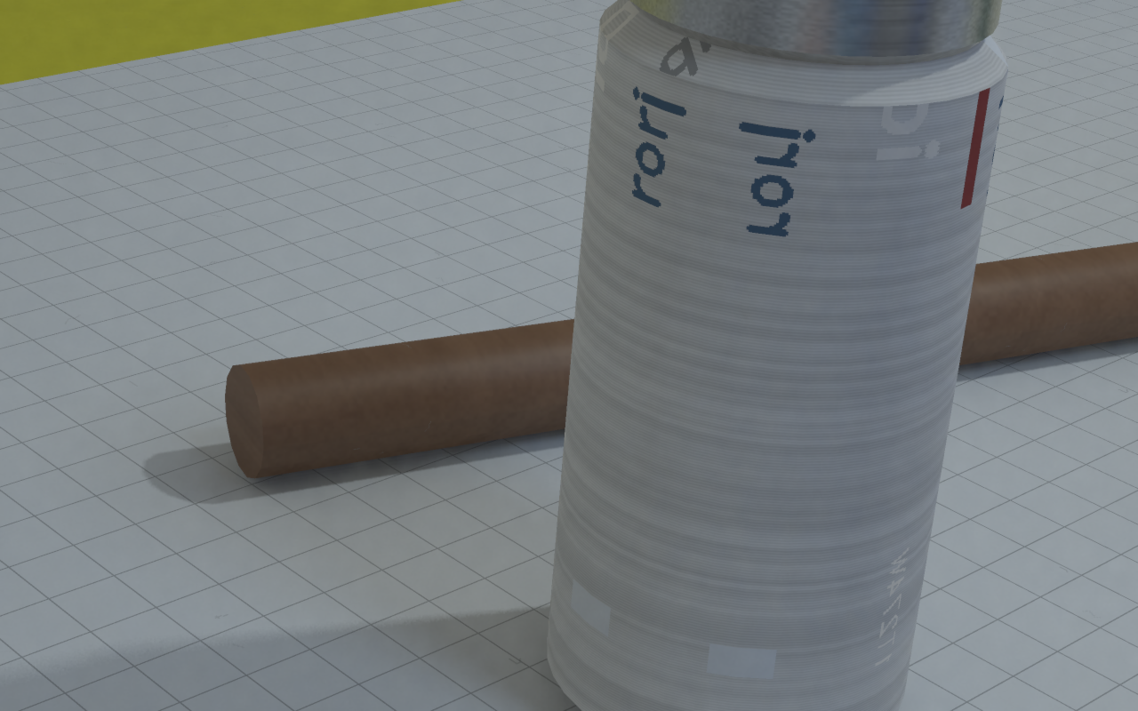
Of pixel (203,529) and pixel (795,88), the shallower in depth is pixel (795,88).
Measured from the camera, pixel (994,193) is 27 in away.
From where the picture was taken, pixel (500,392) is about 19 in away.
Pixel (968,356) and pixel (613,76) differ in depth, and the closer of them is pixel (613,76).
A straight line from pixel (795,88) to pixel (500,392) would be 7 in long.
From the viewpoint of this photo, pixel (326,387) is 19 in away.
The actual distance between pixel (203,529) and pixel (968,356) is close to 8 in.
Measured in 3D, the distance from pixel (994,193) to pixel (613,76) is 14 in.
